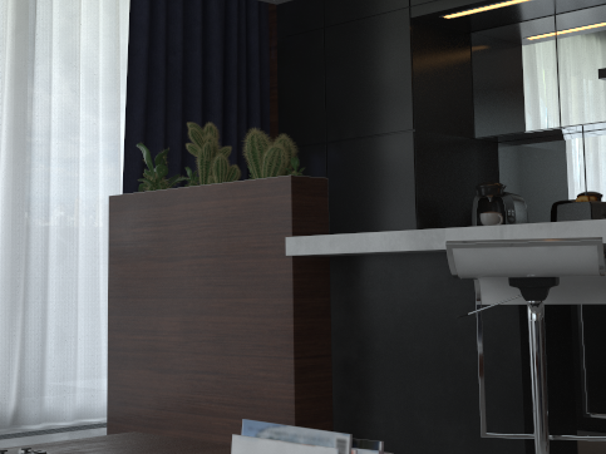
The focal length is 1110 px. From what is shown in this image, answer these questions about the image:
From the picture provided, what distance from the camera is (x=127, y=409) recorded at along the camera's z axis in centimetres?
425

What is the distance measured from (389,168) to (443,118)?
14.7 inches

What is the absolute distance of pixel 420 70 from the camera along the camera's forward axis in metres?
5.31

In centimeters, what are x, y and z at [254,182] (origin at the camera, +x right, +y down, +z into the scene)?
(-17, -15, 378)

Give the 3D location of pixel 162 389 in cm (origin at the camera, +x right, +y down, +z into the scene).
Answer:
(-51, 59, 410)

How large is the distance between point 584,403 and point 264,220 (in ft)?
3.83

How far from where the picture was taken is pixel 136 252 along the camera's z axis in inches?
167

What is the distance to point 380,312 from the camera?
3598 mm

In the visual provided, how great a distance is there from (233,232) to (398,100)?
1.75m

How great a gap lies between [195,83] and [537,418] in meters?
3.14

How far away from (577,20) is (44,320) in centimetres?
282

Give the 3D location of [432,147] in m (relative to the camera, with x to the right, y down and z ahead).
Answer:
(0.62, -0.39, 5.34)

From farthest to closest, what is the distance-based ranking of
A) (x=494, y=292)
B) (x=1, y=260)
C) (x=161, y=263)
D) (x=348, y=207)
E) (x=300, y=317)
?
(x=348, y=207) → (x=1, y=260) → (x=161, y=263) → (x=300, y=317) → (x=494, y=292)

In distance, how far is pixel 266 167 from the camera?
149 inches

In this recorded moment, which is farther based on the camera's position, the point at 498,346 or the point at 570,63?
the point at 570,63

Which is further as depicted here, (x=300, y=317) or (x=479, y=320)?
(x=300, y=317)

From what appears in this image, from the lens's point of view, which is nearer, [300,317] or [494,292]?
[494,292]

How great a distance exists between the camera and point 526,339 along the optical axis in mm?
3248

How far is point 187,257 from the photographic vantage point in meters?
4.02

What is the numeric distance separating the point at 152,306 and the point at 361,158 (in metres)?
1.70

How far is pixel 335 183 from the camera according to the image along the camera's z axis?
5.60 m

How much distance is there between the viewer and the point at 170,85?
5493 millimetres

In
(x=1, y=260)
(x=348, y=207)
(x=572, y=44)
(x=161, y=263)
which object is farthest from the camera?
(x=348, y=207)
